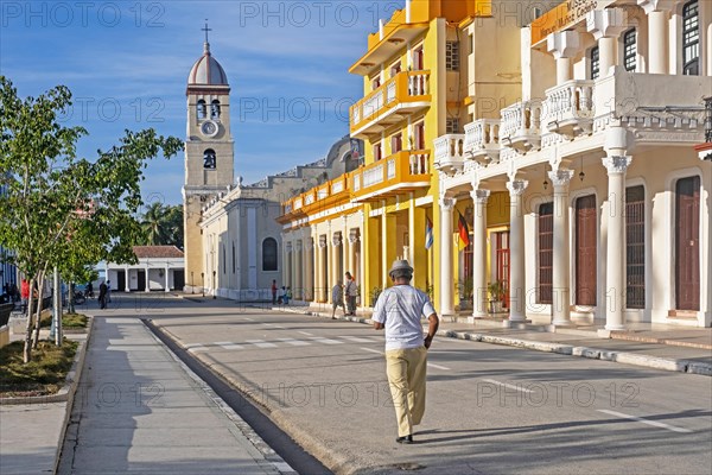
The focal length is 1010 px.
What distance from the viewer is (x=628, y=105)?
878 inches

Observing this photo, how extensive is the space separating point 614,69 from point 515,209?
7.20 metres

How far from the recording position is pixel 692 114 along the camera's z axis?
22547mm

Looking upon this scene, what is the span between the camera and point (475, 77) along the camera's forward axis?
3481 cm

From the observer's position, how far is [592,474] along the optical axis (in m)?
8.37

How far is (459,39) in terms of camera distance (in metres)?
36.8

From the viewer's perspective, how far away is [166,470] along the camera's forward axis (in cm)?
870

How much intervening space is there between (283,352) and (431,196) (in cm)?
1556

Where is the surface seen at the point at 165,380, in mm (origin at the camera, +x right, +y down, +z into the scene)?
(-3084, 2316, 16297)

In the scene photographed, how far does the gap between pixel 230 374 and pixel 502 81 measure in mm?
20105

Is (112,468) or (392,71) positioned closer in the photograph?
(112,468)

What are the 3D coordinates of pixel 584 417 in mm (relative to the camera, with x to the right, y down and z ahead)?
(2609, 2053, 11492)

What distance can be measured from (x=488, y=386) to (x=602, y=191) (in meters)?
15.4

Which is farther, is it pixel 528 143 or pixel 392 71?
pixel 392 71

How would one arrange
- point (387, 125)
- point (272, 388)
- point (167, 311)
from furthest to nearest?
1. point (167, 311)
2. point (387, 125)
3. point (272, 388)

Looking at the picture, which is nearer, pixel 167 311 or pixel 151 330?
pixel 151 330

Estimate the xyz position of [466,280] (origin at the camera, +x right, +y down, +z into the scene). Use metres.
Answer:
(4.21, 1.64, 38.22)

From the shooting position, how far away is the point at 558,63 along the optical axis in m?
30.5

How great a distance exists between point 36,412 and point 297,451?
3.25m

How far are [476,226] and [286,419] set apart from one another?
2037cm

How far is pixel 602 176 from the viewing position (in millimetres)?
28828

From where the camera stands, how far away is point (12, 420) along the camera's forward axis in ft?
35.7

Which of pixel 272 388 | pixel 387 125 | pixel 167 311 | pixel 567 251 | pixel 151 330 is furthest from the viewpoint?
pixel 167 311
